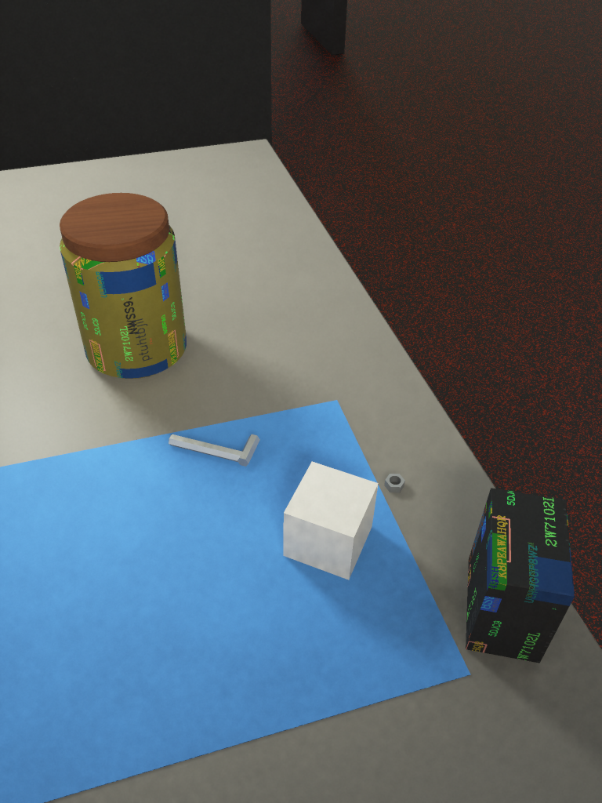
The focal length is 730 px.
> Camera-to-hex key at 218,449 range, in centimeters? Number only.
55.4
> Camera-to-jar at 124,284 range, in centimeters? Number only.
54.9
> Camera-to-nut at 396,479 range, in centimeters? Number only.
54.4
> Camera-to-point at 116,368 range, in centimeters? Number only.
60.8
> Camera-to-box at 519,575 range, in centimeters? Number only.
39.9
